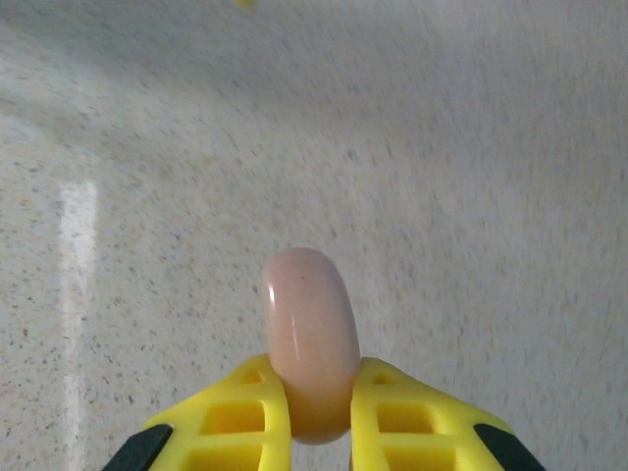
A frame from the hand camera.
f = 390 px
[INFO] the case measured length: 1.7 inches
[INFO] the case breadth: 0.8 inches
